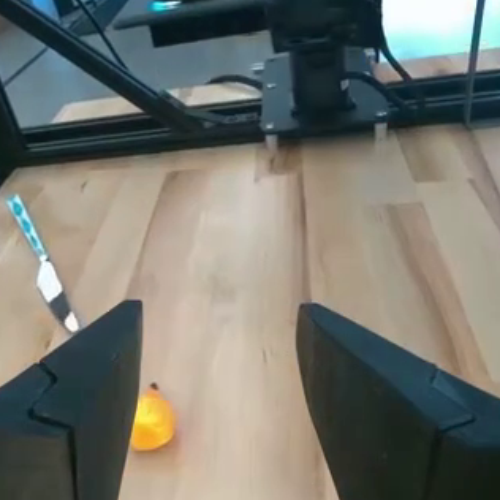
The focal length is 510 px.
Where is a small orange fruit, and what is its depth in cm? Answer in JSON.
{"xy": [155, 416], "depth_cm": 27.6}
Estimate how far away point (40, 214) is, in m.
0.515
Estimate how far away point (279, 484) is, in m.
0.256
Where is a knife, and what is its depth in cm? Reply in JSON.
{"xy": [49, 285], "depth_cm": 41.6}
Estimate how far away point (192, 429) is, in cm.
29.0
